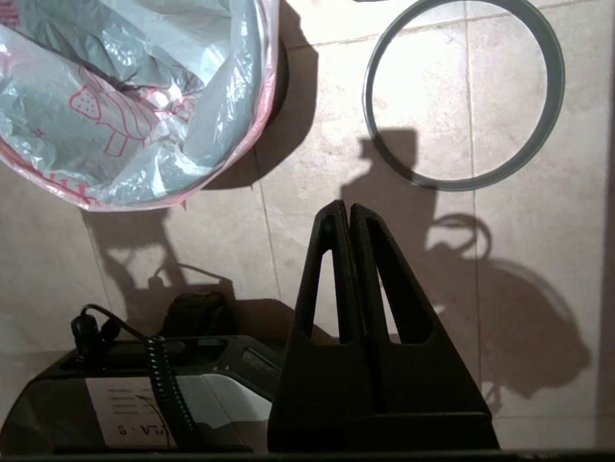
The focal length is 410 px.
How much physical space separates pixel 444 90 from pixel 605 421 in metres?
0.592

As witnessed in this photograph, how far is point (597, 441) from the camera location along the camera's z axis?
0.663 meters

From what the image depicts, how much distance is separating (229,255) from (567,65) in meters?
0.543

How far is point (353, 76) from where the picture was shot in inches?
22.02

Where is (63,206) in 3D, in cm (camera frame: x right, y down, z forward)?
(-40.6, -4.0, 68.8)

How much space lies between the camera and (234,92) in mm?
324

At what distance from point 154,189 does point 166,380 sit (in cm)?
19.8

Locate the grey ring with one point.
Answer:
(545,122)

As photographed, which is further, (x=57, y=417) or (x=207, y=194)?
(x=207, y=194)

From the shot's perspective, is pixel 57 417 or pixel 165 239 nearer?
pixel 57 417

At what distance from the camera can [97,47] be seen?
438mm

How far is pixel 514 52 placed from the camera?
20.45 inches

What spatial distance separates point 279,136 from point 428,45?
0.235m

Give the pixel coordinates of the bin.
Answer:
(279, 71)

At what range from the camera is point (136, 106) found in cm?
45.4

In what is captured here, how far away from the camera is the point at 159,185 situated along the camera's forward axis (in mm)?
365

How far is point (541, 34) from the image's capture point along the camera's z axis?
1.665 feet

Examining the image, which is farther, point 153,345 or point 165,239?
point 165,239

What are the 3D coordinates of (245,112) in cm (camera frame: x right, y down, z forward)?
(-5.0, -9.4, 33.1)
